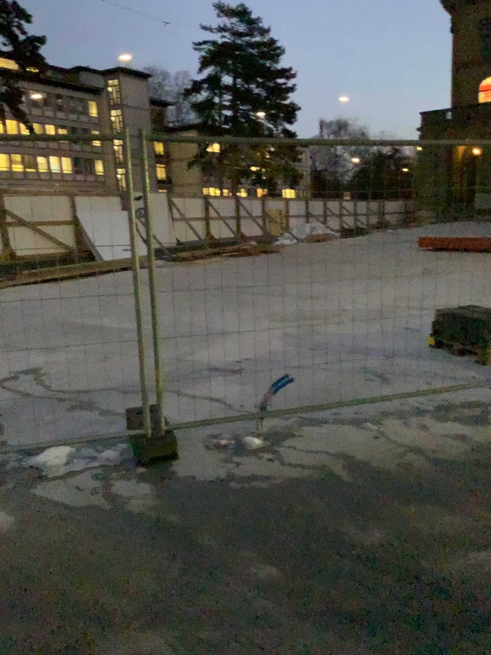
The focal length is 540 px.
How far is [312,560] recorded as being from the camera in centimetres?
239

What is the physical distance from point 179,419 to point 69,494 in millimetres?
1118

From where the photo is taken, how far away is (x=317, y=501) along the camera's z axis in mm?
2861

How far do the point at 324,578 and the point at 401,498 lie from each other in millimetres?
773

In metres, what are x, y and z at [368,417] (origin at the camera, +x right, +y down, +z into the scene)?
(0.91, 0.71, 3.99)

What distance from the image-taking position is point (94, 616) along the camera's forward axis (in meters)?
2.10

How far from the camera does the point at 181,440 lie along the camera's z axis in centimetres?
365

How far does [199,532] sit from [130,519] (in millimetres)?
380

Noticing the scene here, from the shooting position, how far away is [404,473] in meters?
3.13

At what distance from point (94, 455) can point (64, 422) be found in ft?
1.53

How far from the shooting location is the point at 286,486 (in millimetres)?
3029

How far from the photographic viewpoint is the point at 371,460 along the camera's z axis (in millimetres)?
3309

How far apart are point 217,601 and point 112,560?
0.55 metres

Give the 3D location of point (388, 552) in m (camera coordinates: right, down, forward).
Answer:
(0.65, 1.04, 2.42)

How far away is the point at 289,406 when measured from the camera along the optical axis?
13.8 feet

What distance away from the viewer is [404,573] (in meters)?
2.29

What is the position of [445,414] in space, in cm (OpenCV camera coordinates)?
(147, 69, 396)

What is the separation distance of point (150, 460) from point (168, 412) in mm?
726
